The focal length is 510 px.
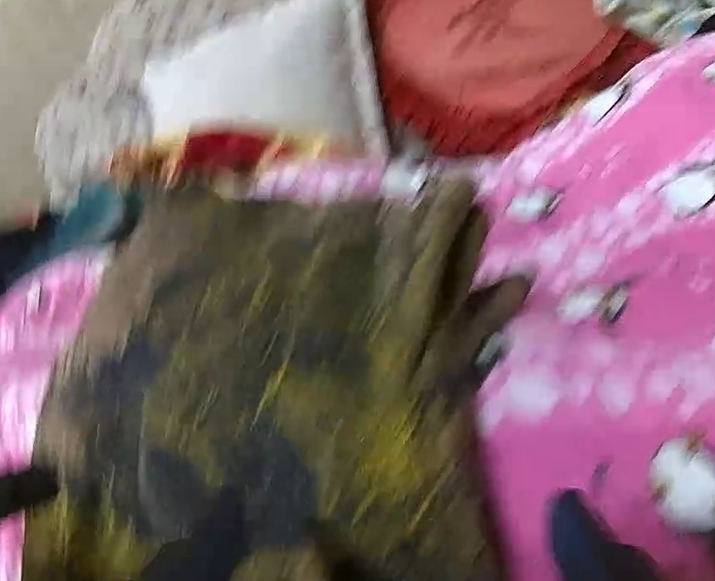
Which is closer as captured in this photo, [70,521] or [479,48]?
[70,521]

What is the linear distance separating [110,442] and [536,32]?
604 mm

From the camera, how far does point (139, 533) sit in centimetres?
16.9

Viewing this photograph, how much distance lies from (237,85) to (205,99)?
0.063 meters

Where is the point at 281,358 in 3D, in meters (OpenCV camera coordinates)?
(-0.027, 0.024, 0.179)

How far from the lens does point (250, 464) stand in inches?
6.49

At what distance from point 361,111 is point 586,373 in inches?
23.63

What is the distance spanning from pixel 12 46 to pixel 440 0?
1231mm

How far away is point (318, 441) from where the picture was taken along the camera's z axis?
0.531 ft

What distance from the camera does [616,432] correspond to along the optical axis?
0.515 feet

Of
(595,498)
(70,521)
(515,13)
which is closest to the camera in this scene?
(595,498)

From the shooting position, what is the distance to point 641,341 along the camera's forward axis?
21.0 cm

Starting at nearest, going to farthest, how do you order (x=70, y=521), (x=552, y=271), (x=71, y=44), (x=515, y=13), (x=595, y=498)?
1. (x=595, y=498)
2. (x=70, y=521)
3. (x=552, y=271)
4. (x=515, y=13)
5. (x=71, y=44)

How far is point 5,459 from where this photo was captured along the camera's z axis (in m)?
0.294

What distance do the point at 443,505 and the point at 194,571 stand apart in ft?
0.294

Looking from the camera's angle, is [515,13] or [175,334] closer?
[175,334]

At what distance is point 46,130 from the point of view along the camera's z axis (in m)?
0.936

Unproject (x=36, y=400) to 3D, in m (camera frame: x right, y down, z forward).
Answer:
(-0.223, 0.067, 0.296)

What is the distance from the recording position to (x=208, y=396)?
0.180 meters

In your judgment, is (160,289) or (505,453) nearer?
(505,453)

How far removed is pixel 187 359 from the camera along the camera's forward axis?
190 mm

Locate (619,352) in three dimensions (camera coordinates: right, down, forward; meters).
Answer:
(0.103, 0.022, 0.182)

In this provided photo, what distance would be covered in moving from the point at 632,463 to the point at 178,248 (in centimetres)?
22.0
